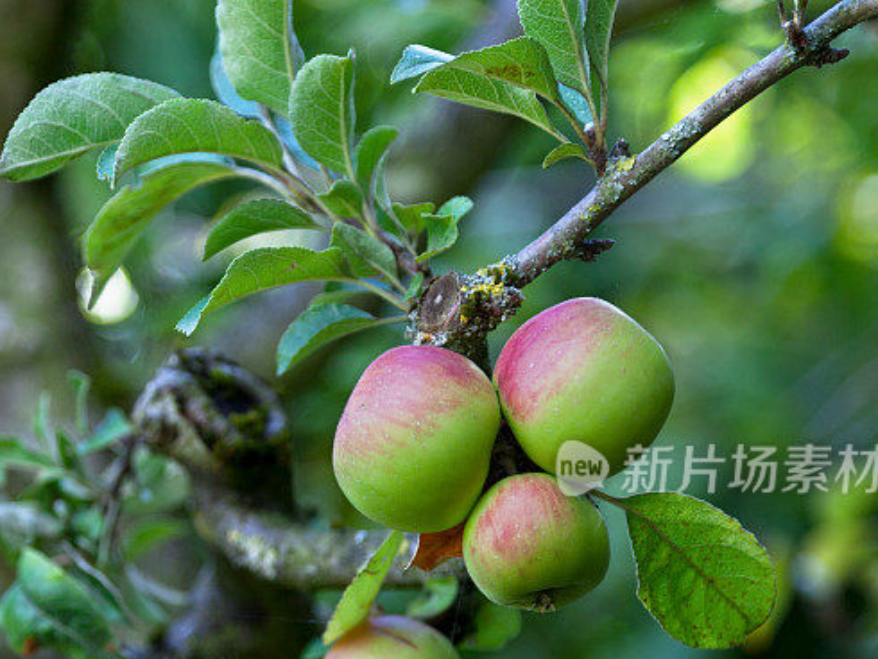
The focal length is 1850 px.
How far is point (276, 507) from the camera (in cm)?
78.3
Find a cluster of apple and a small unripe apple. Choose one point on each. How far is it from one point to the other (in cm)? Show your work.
Cluster of apple: at (502, 523), depth ≈ 57.1 cm
Small unripe apple: at (416, 439), depth ≈ 56.4 cm
Offset across the image ≈ 3.8 cm
Depth offset = 57.1 - 56.4 = 0.7 cm
Distance = √(offset across the image² + depth offset²) = √(3.8² + 0.7²) = 3.9 cm
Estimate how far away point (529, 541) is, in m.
0.562
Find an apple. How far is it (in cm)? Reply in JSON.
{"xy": [583, 382], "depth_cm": 55.9}
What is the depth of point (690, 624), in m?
0.598
